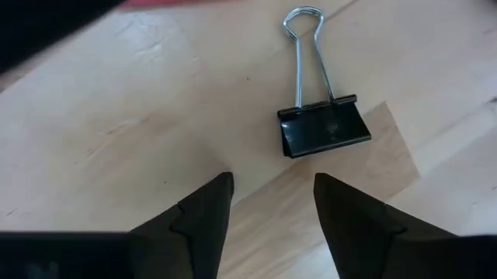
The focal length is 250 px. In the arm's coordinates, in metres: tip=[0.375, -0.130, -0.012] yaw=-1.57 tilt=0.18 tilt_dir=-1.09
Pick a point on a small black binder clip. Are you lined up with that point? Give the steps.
Small black binder clip: pixel (322, 132)
Where the gripper would land: (273, 185)
Offset right in the picture ~ 0.016 m
Offset up in the picture ~ 0.025 m
Picture right, in the arm's axes = (cos(yaw), sin(yaw)) = (cos(-1.57), sin(-1.57)) = (0.001, -1.000)
Picture up, in the arm's axes = (-sin(yaw), cos(yaw)) = (1.000, 0.001)
Move = offset right * picture right + offset up * picture up = 0.016 * (0.001, -1.000) + 0.025 * (1.000, 0.001) = (0.025, -0.016) m
Target = tip + move = (0.375, -0.130) + (0.025, -0.016) = (0.400, -0.146) m
Distance to move = sqrt(0.025**2 + (-0.016)**2) = 0.030 m
Lined up (within 0.02 m)? 0.030 >= 0.02, so no
